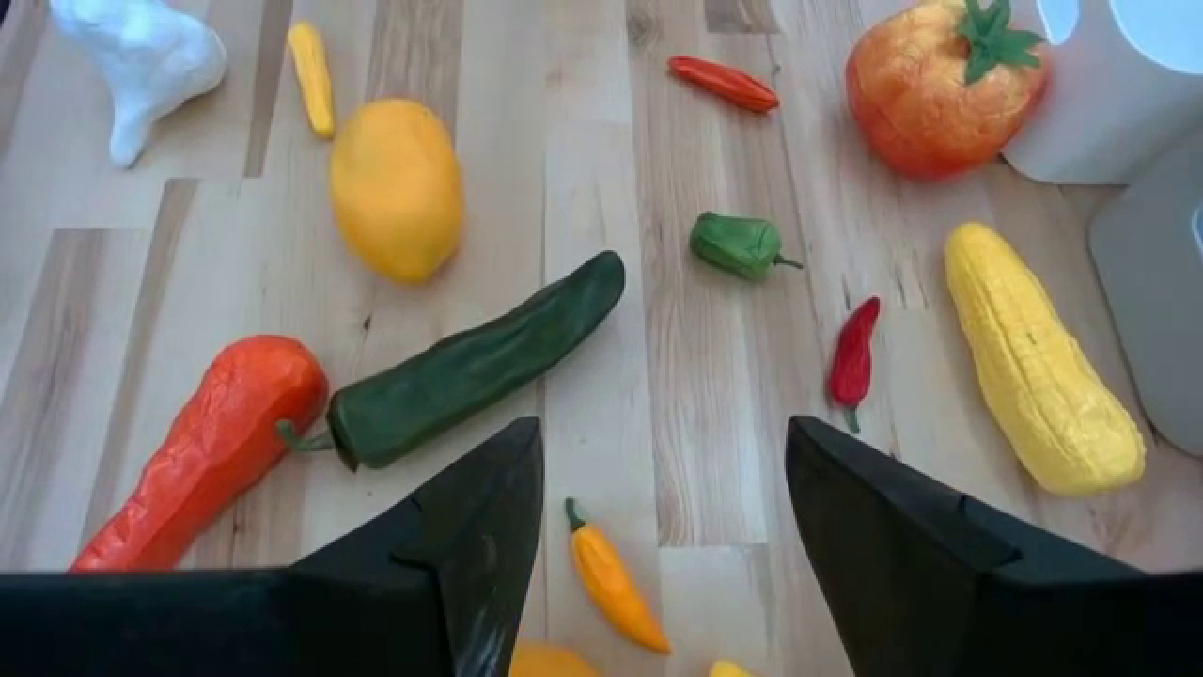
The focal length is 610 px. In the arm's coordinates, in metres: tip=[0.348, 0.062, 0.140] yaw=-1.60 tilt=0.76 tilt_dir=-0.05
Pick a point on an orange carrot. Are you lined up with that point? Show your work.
Orange carrot: at (198, 452)
Where the gripper would land if it went straight down: (629, 530)
Offset right in the image ≈ -0.153 m
Offset up in the image ≈ 0.022 m
Image right, in the arm's axes = (cos(yaw), sin(yaw)) = (cos(-1.60), sin(-1.60)) = (-0.029, -1.000)
Image up, in the arm's axes = (-sin(yaw), cos(yaw)) = (1.000, -0.029)
Move = offset right × image right + offset up × image up = -0.153 × (-0.029, -1.000) + 0.022 × (1.000, -0.029) = (0.026, 0.152) m
Target = tip + move = (0.348, 0.062) + (0.026, 0.152) = (0.374, 0.214) m
Distance to move = √(0.026² + 0.152²) = 0.154 m
Lined up (within 0.02 m)? 0.154 ≥ 0.02, so no
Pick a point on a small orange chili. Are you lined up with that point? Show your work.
Small orange chili: at (609, 574)
Where the gripper would land if it went straight down: (629, 530)
Offset right in the image ≈ -0.008 m
Offset up in the image ≈ -0.017 m
Image right, in the arm's axes = (cos(yaw), sin(yaw)) = (cos(-1.60), sin(-1.60)) = (-0.029, -1.000)
Image up, in the arm's axes = (-sin(yaw), cos(yaw)) = (1.000, -0.029)
Move = offset right × image right + offset up × image up = -0.008 × (-0.029, -1.000) + (-0.017) × (1.000, -0.029) = (-0.017, 0.008) m
Target = tip + move = (0.348, 0.062) + (-0.017, 0.008) = (0.331, 0.070) m
Distance to move = √((-0.017)² + 0.008²) = 0.019 m
Lined up (within 0.02 m)? 0.019 < 0.02, so yes
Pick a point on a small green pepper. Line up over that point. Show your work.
Small green pepper: at (739, 243)
Where the gripper would land if it went straight down: (629, 530)
Offset right in the image ≈ 0.048 m
Offset up in the image ≈ 0.115 m
Image right, in the arm's axes = (cos(yaw), sin(yaw)) = (cos(-1.60), sin(-1.60)) = (-0.029, -1.000)
Image up, in the arm's axes = (-sin(yaw), cos(yaw)) = (1.000, -0.029)
Move = offset right × image right + offset up × image up = 0.048 × (-0.029, -1.000) + 0.115 × (1.000, -0.029) = (0.114, -0.051) m
Target = tip + move = (0.348, 0.062) + (0.114, -0.051) = (0.462, 0.011) m
Distance to move = √(0.114² + (-0.051)²) = 0.125 m
Lined up before moving (within 0.02 m)? 0.125 ≥ 0.02, so no
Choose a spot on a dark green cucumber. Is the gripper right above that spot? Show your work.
Dark green cucumber: at (474, 362)
Where the gripper would land if it went straight down: (629, 530)
Offset right in the image ≈ -0.059 m
Offset up in the image ≈ 0.056 m
Image right, in the arm's axes = (cos(yaw), sin(yaw)) = (cos(-1.60), sin(-1.60)) = (-0.029, -1.000)
Image up, in the arm's axes = (-sin(yaw), cos(yaw)) = (1.000, -0.029)
Move = offset right × image right + offset up × image up = -0.059 × (-0.029, -1.000) + 0.056 × (1.000, -0.029) = (0.058, 0.057) m
Target = tip + move = (0.348, 0.062) + (0.058, 0.057) = (0.406, 0.119) m
Distance to move = √(0.058² + 0.057²) = 0.081 m
Lined up (within 0.02 m)? 0.081 ≥ 0.02, so no
